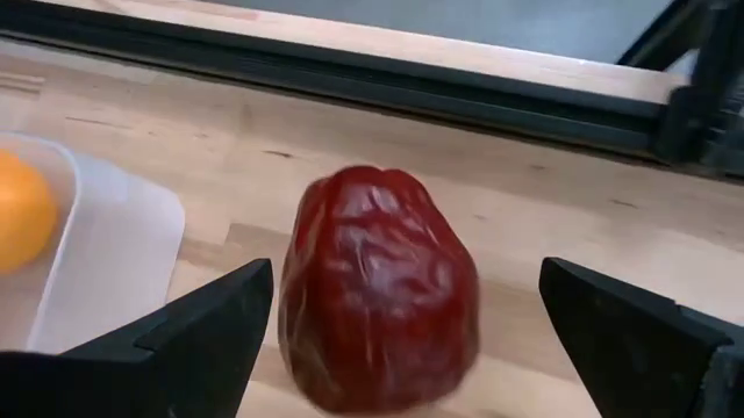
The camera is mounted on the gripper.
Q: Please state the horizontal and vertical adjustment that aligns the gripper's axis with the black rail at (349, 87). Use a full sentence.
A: It's 25 mm left and 48 mm up in the gripper's frame.
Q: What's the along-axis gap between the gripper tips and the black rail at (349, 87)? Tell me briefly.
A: It's 96 mm.
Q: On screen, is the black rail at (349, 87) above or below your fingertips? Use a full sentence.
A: In the picture, the black rail at (349, 87) is above the fingertips.
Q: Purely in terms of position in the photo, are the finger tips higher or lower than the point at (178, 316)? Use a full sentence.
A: In the photo, the finger tips appear higher than the point at (178, 316).
